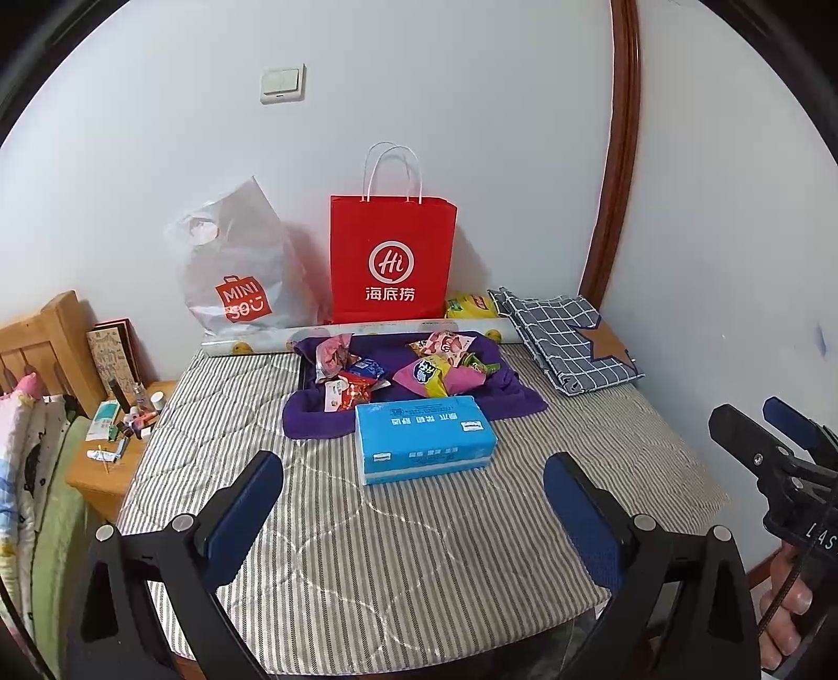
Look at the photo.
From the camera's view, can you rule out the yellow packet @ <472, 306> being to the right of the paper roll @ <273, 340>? no
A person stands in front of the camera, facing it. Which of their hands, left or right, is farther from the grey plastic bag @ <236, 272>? left
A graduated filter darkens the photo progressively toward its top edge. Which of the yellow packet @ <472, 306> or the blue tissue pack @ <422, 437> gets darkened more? the yellow packet
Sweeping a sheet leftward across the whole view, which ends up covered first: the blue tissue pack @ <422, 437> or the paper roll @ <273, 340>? the blue tissue pack
